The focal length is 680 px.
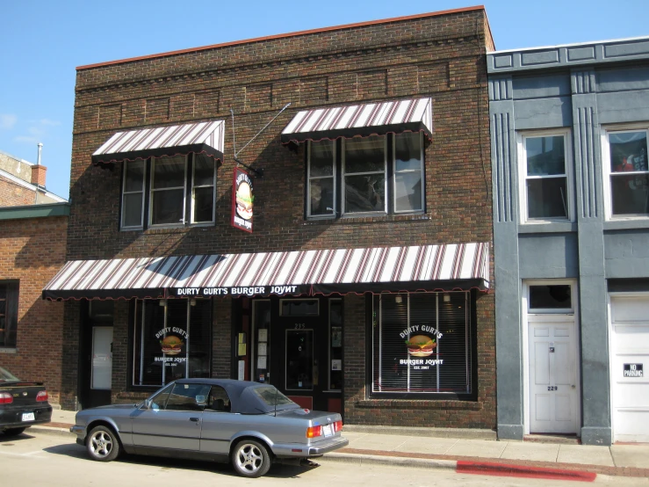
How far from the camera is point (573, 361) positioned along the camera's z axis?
12969 mm

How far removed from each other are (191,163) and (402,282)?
20.4ft

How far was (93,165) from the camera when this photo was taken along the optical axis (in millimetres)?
16906

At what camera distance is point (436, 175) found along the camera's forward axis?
14.1m

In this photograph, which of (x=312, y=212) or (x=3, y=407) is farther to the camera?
(x=312, y=212)

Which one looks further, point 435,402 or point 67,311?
point 67,311

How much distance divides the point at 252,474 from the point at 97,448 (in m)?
2.90

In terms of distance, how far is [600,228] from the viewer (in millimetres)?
12844

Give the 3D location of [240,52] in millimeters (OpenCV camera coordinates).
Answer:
(-1984, -4494, 16062)

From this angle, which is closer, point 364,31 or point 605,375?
point 605,375

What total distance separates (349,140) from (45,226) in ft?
26.7

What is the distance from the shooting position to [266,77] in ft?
51.6

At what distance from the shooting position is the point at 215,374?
15250mm

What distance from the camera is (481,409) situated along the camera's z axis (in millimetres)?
13125

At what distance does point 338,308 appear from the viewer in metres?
15.1

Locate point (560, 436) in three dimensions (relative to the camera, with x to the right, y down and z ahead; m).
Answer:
(4.41, 3.60, 12.76)

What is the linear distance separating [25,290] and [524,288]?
39.3 ft

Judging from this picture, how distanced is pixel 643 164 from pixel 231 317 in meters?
9.02

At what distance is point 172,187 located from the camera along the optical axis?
1625 centimetres

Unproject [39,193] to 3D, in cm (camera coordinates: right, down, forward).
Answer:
(-1278, -222, 3058)

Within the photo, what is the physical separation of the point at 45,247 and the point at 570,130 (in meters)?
12.6

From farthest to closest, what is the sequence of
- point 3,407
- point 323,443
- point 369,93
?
point 369,93 → point 3,407 → point 323,443

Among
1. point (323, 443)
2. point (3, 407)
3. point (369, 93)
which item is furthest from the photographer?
point (369, 93)
